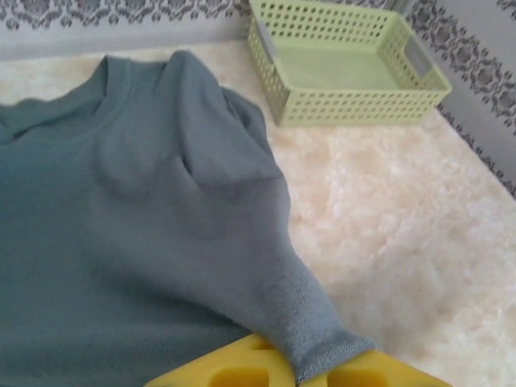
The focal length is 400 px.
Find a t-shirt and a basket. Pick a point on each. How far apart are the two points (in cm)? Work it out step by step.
T-shirt: at (173, 185), depth ≈ 41.8 cm
Basket: at (335, 63), depth ≈ 71.4 cm
Offset in the image plane ≈ 30.1 cm
Depth offset = 71.4 − 41.8 = 29.6 cm
Total distance = √(offset in the image plane² + depth offset²) = √(30.1² + 29.6²) = 42.2 cm
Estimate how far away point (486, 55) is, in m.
0.708
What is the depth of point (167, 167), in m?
0.435
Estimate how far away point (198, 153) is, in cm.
45.1
